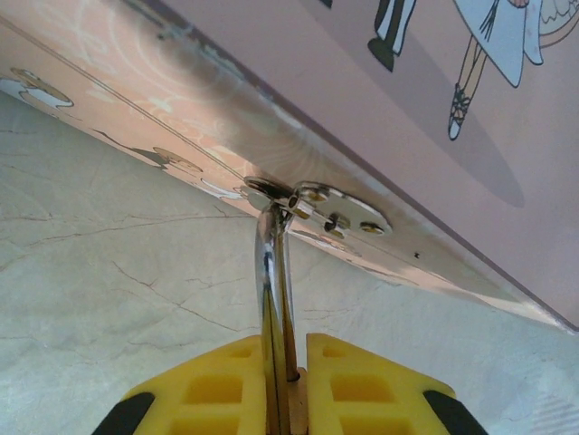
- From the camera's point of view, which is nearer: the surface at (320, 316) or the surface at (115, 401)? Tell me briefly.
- The surface at (115, 401) sits closer.
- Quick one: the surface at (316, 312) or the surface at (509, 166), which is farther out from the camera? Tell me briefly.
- the surface at (316, 312)
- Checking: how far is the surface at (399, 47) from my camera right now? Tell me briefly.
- I'd estimate 6.0 cm.
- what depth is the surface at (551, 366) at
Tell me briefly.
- 38.2 cm, roughly.
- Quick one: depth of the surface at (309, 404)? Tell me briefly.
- Approximately 6.2 cm.
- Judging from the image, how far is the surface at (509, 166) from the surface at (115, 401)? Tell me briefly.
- Looks like 15.1 cm.
